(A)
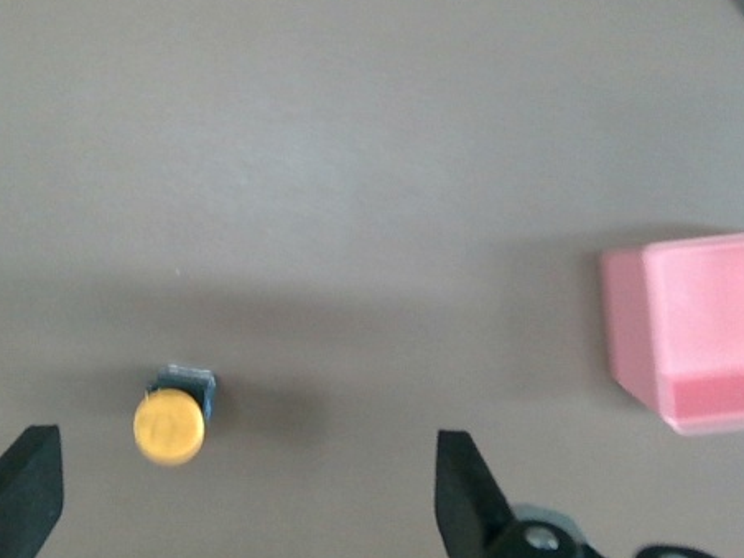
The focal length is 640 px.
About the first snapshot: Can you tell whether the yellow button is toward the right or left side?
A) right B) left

B

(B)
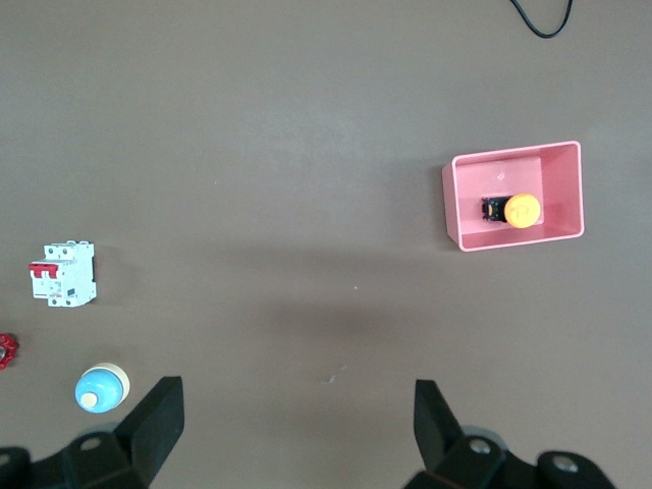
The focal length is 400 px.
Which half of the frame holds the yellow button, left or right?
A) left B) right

B

